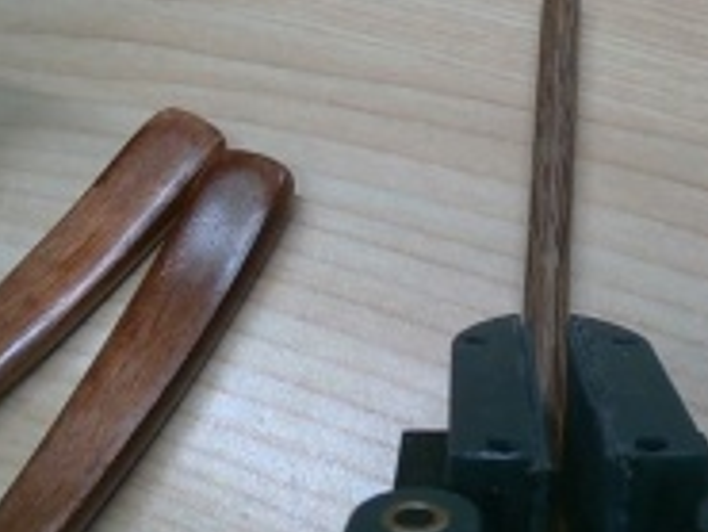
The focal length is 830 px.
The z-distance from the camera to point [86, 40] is eighteen centimetres.
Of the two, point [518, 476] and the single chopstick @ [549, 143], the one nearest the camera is point [518, 476].
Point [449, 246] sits fourteen centimetres from the camera.
